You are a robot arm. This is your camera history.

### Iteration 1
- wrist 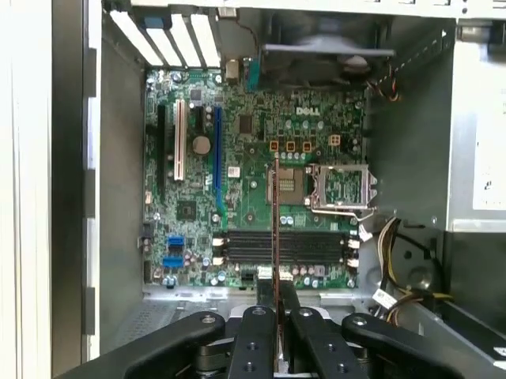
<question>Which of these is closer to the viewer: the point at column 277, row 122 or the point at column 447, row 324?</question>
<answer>the point at column 447, row 324</answer>

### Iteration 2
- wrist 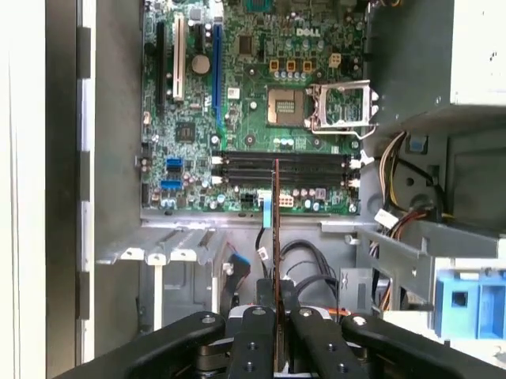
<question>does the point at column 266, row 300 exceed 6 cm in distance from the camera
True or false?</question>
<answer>true</answer>
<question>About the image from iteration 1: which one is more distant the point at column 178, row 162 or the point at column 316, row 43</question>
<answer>the point at column 178, row 162</answer>

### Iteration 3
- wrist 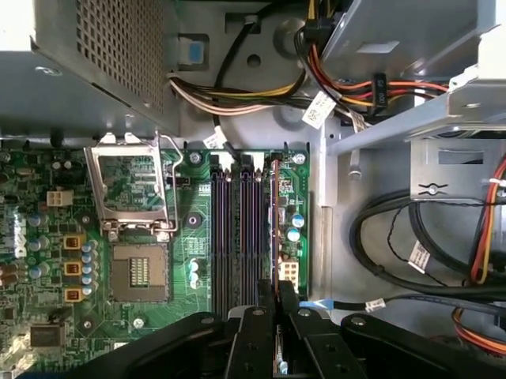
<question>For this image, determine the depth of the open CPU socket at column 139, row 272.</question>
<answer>about 21.7 cm</answer>
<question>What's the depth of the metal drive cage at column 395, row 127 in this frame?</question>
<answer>about 11.4 cm</answer>
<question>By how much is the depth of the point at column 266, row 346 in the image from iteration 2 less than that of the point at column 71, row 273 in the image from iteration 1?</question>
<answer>10.2 cm</answer>
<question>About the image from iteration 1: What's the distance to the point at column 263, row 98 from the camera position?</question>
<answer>about 34.8 cm</answer>

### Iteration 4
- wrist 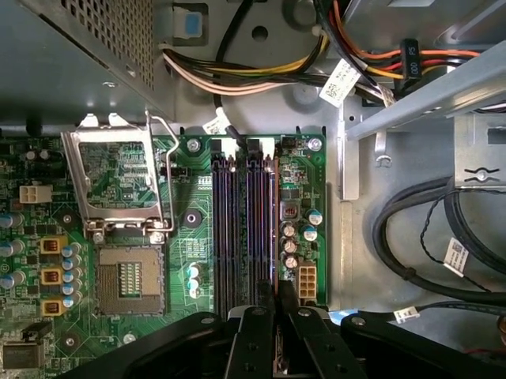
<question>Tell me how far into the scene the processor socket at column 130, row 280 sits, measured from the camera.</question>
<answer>about 18.6 cm</answer>
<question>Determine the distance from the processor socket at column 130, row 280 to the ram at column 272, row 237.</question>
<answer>about 8.9 cm</answer>

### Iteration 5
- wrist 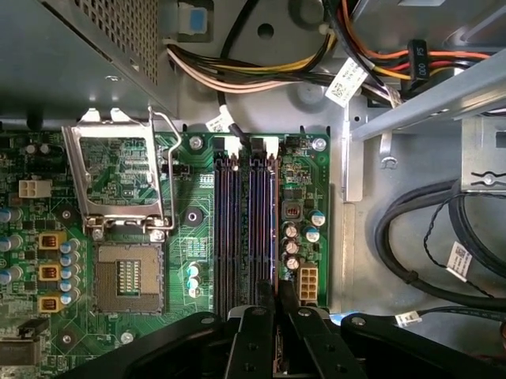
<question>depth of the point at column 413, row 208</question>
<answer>about 18.8 cm</answer>
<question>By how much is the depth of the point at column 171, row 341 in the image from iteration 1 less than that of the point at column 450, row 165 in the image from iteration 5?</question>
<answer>10.1 cm</answer>
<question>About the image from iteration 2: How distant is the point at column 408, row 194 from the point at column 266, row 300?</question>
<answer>about 28.9 cm</answer>
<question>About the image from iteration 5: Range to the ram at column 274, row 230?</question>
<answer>about 17.2 cm</answer>
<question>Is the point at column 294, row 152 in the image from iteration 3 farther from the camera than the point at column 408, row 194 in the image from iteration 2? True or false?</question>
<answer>false</answer>
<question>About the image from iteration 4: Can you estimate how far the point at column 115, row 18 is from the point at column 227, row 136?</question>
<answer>about 8.6 cm</answer>
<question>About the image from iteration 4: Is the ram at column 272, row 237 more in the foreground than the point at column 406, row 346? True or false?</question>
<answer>false</answer>
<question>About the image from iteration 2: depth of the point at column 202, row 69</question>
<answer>about 33.7 cm</answer>
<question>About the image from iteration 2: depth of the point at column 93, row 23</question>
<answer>about 19.3 cm</answer>
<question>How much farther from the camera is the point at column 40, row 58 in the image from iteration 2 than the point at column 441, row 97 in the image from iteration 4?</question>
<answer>8.3 cm</answer>
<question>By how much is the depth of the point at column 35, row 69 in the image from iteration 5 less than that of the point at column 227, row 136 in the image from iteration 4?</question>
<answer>7.7 cm</answer>
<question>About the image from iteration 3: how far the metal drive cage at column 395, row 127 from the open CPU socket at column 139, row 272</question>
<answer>about 18.5 cm</answer>
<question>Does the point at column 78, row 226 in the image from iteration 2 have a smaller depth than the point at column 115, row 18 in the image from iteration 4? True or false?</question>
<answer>false</answer>
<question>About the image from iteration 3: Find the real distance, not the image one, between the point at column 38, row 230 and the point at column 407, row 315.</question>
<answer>about 27.6 cm</answer>
